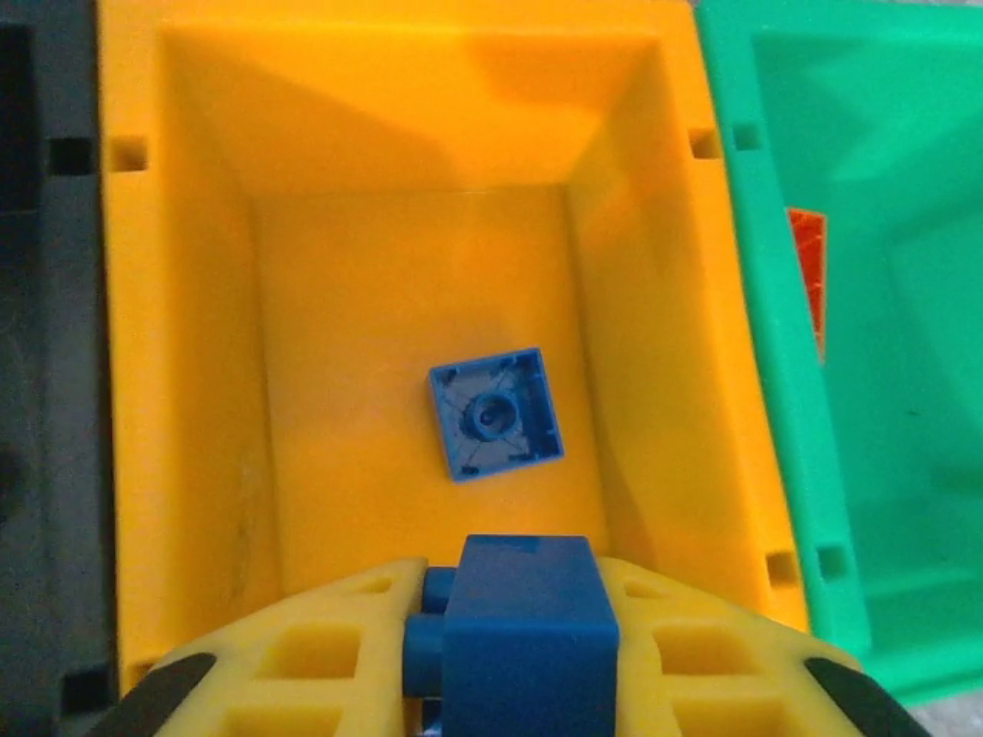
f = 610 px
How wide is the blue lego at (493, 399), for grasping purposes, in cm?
Approximately 3.1 cm.
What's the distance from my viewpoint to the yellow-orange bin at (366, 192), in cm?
It's roughly 18.3 cm from the lens.
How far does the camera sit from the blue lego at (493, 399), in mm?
Approximately 169 mm.
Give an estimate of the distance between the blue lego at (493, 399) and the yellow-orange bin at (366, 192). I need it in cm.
approx 7.5 cm
